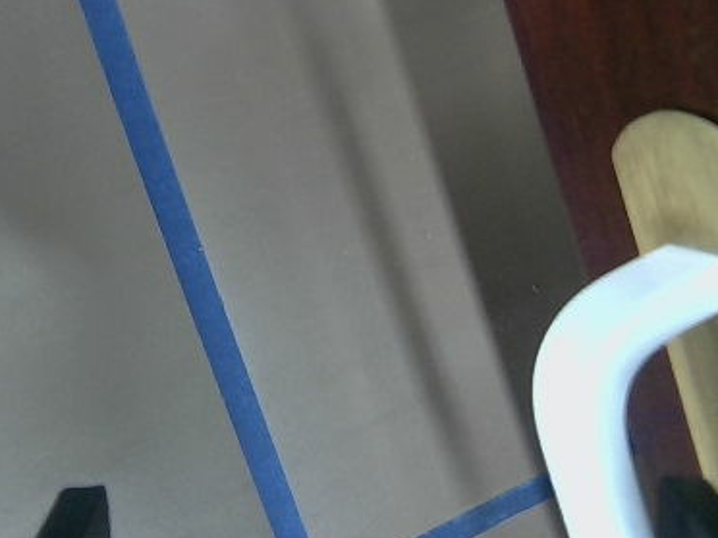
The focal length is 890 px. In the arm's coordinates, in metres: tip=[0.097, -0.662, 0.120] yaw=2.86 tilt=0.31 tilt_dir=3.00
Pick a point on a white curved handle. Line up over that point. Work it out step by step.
White curved handle: at (595, 349)
Spot straight below the gripper: (232, 343)
Gap right in the picture: about 0.030 m
Gap up in the picture: about 0.030 m
Picture right, in the arm's axes = (cos(yaw), sin(yaw)) = (cos(2.86), sin(2.86)) = (-0.961, 0.278)
Picture up, in the arm's axes = (-sin(yaw), cos(yaw)) = (-0.278, -0.961)
Move = gap right * picture right + gap up * picture up = 0.030 * (-0.961, 0.278) + 0.030 * (-0.278, -0.961) = (-0.037, -0.020) m
Goal = tip + move = (0.097, -0.662) + (-0.037, -0.020) = (0.060, -0.682) m
Distance to move = sqrt((-0.037)^2 + (-0.020)^2) = 0.042 m
Lined up already (within 0.02 m)? 0.042 >= 0.02, so no
